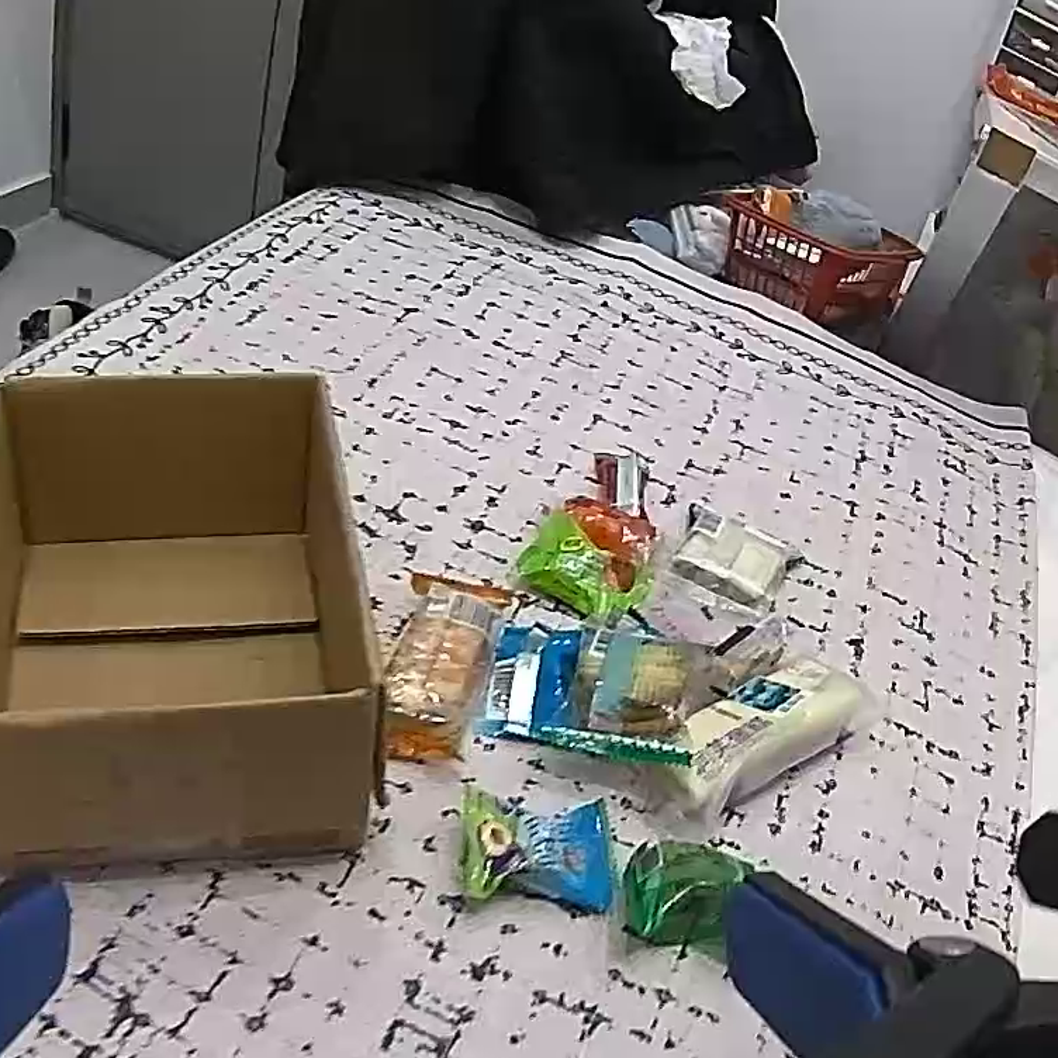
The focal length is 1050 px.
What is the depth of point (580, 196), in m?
0.765
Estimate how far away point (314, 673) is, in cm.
44.9
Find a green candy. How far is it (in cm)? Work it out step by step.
Location: (676, 889)
Opposite edges: (672, 948), (689, 843)
Span in the image = √((689 - 672)² + (948 - 843)²) = 106 px
True span ≈ 3.9 cm
Distance = focal length × true span / span in the image = 1050 × 3.9 / 106 = 38.6 cm
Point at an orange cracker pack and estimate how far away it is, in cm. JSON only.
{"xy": [441, 673], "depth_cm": 43.5}
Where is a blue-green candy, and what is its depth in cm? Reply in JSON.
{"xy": [536, 846], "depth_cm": 37.2}
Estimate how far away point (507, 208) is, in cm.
79.9
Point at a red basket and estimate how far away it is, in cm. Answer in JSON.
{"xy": [820, 255], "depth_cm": 74.1}
